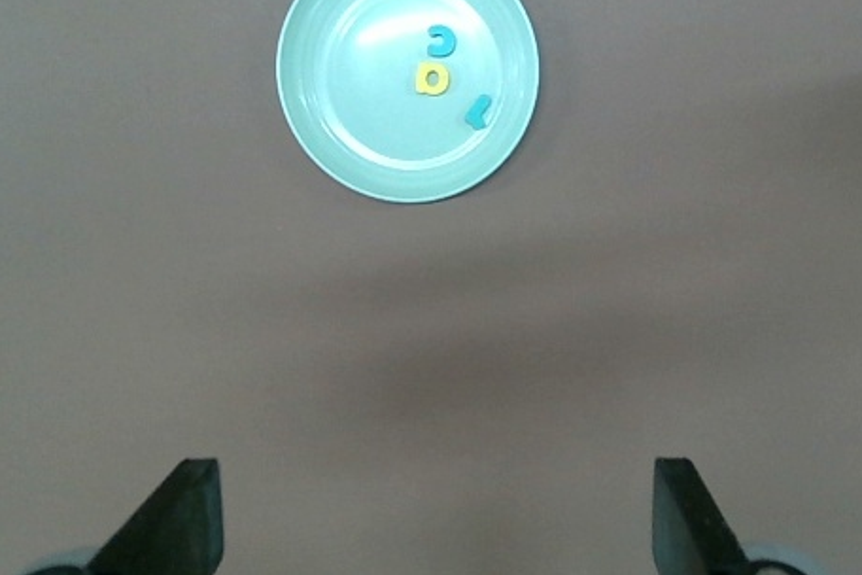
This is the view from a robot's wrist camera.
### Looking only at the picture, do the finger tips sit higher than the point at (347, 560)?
yes

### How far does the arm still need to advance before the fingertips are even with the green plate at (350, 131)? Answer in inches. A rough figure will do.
roughly 16 inches

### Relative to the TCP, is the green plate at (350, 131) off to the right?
no

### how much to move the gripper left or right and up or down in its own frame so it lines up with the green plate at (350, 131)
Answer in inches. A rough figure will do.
left 4 inches, then up 3 inches

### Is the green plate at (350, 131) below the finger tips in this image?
no

